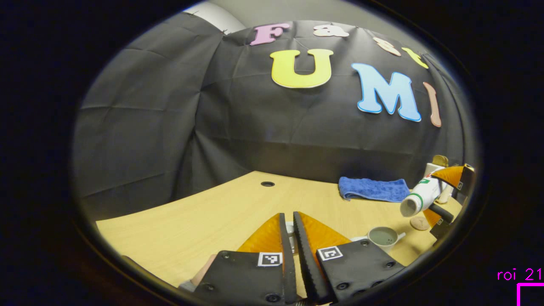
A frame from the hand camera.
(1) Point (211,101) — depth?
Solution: Approx. 70.4 cm
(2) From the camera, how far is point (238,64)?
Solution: Approx. 67.5 cm
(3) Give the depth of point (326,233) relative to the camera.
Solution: Approx. 8.4 cm
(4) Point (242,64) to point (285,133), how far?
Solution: Approx. 60.1 cm
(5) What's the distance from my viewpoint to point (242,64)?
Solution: Approx. 66.8 cm
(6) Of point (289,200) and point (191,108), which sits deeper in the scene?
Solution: Point (191,108)
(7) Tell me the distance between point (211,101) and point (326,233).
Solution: Approx. 86.5 cm
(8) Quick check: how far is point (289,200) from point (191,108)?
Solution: Approx. 79.0 cm
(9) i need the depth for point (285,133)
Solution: Approx. 62.8 cm
